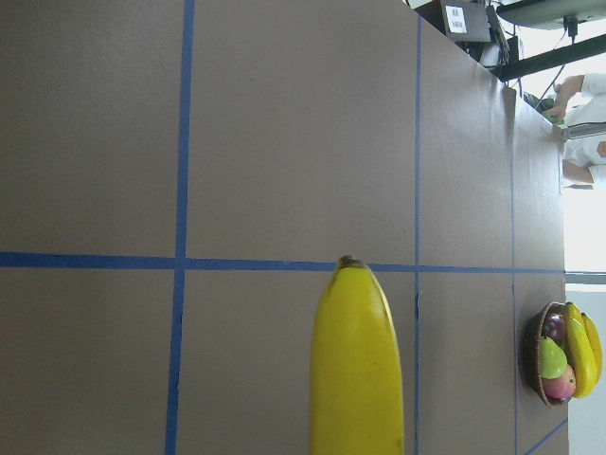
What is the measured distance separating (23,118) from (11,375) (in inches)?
6.82

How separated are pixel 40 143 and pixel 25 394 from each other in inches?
6.75

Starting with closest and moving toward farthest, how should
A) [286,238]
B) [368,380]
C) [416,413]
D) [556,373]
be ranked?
[368,380] → [286,238] → [416,413] → [556,373]

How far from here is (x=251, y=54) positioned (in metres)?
0.445

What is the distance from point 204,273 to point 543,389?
2.735ft

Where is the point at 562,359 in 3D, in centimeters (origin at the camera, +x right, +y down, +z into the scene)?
(54.1, 27.1, 91.1)

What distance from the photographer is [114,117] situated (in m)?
0.344

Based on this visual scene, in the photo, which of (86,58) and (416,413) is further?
(416,413)

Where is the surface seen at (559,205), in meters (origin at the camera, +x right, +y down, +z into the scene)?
(0.702, -0.066, 1.204)

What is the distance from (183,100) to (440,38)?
0.531 meters

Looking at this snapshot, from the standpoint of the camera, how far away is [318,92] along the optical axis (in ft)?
1.694

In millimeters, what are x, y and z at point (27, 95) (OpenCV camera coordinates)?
(-190, -92, 302)

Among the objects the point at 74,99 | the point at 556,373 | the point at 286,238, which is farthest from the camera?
the point at 556,373

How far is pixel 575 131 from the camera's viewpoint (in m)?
1.221

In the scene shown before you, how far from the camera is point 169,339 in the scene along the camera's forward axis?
37.0 cm

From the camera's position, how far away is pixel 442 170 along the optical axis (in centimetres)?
72.8

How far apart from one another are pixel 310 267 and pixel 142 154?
0.221m

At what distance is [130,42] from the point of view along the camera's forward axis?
0.355m

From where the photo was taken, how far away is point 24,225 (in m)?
0.297

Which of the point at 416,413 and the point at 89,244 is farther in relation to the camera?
the point at 416,413

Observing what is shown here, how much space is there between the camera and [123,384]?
1.119 ft

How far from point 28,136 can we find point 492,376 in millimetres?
850

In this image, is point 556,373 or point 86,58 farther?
point 556,373
